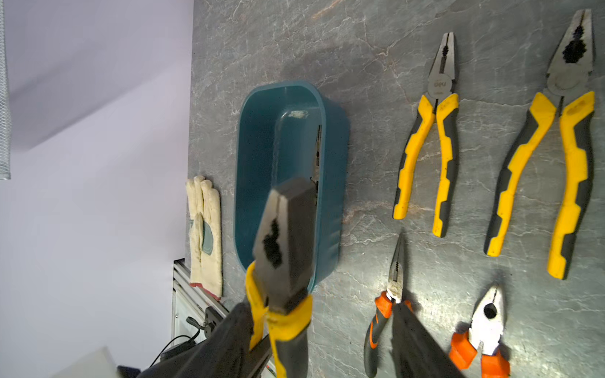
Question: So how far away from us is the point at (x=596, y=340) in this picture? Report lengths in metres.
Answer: 0.17 m

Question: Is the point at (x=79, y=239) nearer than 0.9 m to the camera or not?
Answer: Yes

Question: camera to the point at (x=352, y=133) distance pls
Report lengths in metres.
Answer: 0.30 m

